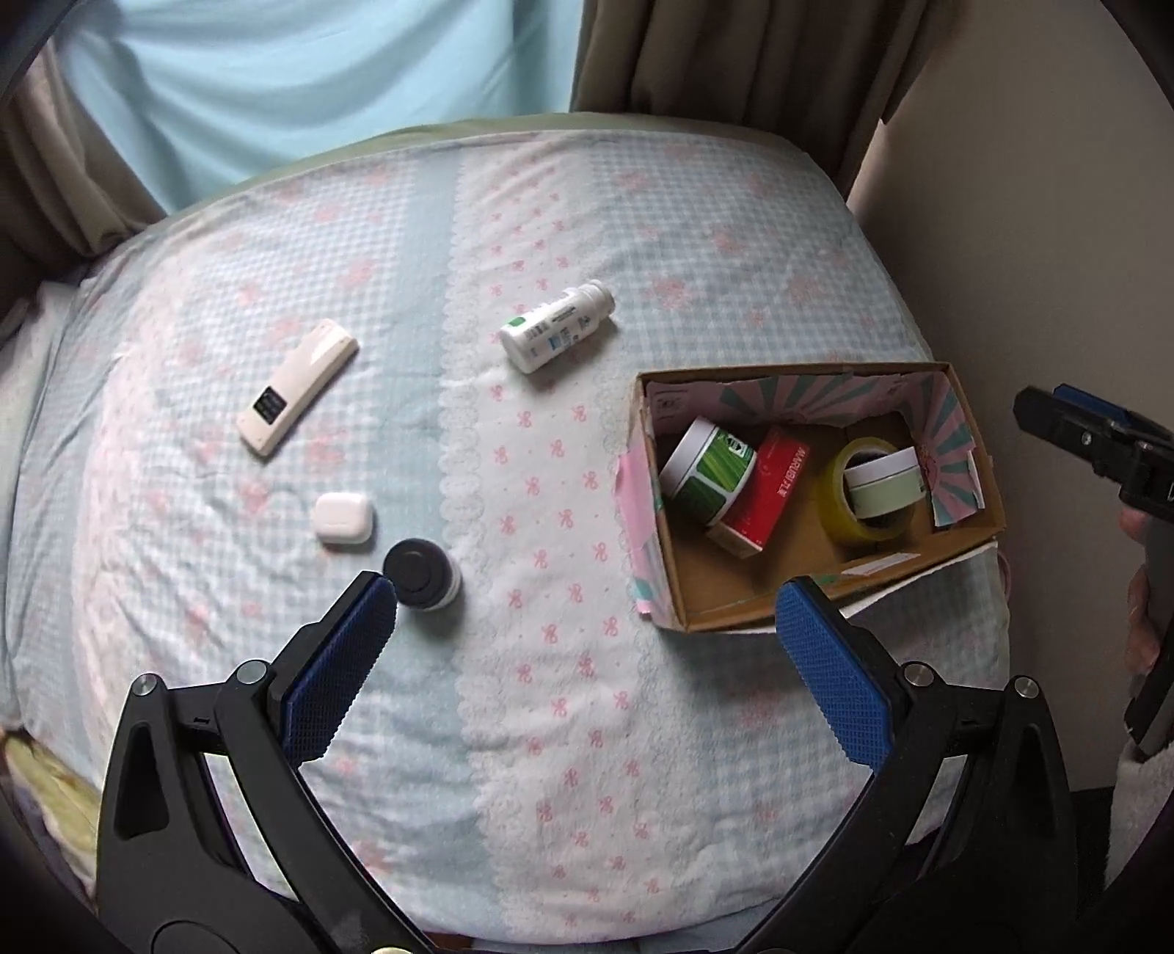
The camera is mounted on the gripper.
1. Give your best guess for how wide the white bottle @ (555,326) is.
46 mm
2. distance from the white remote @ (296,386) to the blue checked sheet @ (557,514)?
290 mm
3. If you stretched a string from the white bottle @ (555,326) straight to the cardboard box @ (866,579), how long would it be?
324 mm
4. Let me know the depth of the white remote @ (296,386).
382 mm
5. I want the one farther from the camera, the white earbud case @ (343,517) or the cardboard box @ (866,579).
The white earbud case
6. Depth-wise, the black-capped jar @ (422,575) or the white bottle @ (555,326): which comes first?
The black-capped jar
